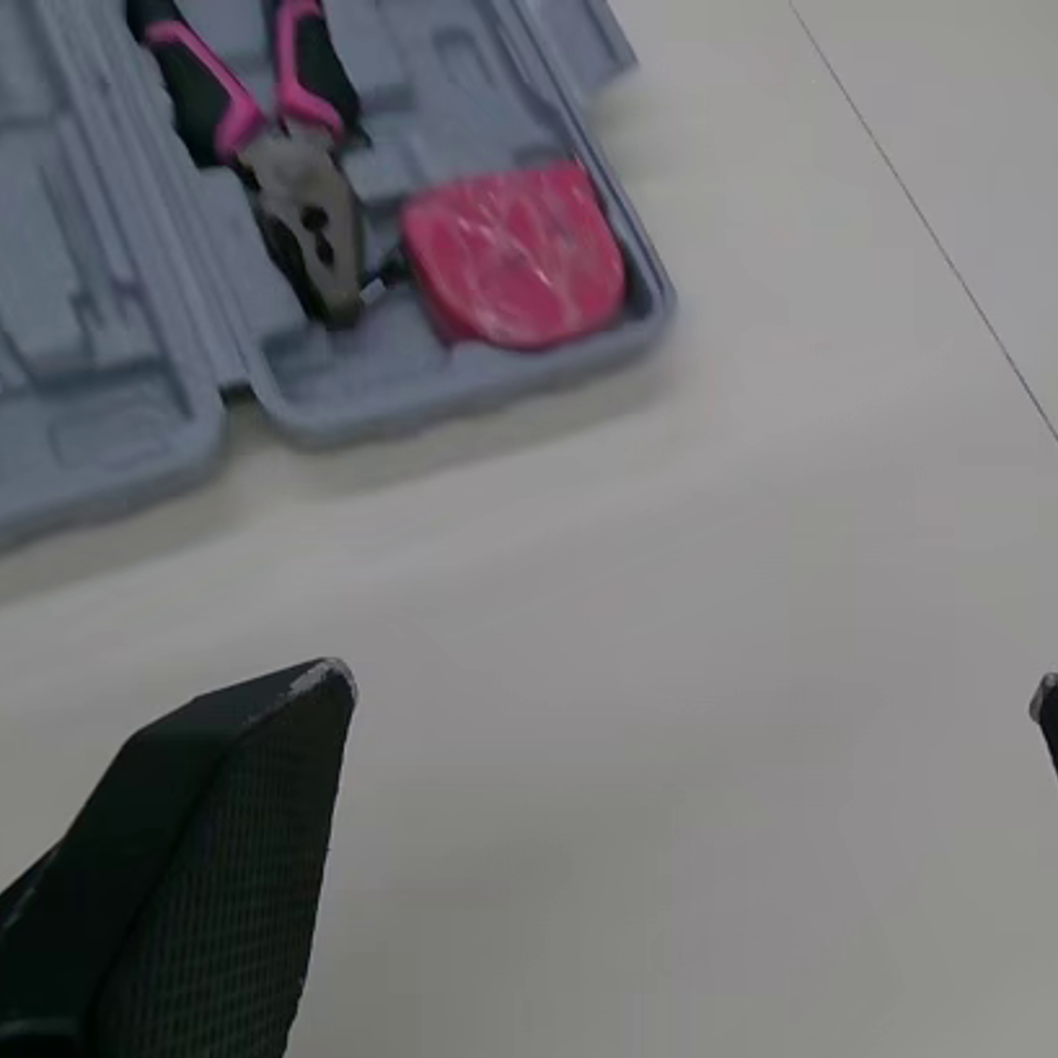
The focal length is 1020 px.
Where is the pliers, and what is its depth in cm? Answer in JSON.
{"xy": [303, 200], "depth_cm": 27.0}
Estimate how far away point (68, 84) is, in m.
0.268
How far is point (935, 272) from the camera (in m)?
0.359
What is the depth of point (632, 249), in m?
0.295
